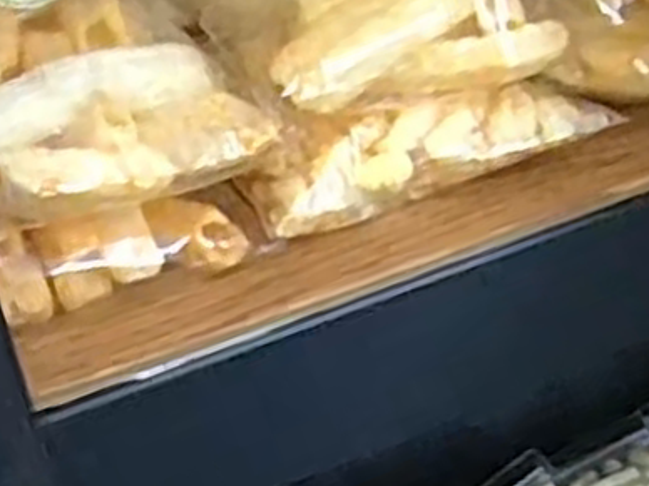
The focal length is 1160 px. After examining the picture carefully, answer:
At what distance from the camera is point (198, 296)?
0.27 m

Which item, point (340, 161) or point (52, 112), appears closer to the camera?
point (52, 112)

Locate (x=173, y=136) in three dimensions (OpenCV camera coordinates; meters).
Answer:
(-0.032, -0.023, 0.245)

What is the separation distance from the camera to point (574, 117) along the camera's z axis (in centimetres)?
28.3

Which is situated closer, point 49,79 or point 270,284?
point 49,79

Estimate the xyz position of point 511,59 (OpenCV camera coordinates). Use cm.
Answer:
(4.3, -4.2, 26.8)

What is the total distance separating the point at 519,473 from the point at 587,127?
551mm

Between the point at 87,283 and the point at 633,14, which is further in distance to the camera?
the point at 633,14

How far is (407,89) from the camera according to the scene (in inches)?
10.56

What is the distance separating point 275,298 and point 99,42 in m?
0.07

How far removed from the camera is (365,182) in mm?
268

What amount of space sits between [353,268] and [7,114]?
0.09 m

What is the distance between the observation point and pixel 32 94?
236mm

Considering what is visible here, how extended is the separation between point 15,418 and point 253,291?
6.0 cm

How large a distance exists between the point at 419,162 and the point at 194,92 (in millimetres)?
56

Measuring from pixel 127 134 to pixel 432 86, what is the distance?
0.239 ft

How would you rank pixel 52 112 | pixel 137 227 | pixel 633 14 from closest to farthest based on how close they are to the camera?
pixel 52 112 < pixel 137 227 < pixel 633 14

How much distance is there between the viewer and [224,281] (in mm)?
269

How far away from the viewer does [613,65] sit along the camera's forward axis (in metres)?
0.29

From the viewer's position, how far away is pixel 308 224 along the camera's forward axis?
26.0 cm

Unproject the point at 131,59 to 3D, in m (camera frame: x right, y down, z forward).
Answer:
(-0.042, -0.040, 0.251)

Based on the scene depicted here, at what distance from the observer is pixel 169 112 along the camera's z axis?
0.25m

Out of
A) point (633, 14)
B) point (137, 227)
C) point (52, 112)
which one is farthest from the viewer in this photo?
point (633, 14)
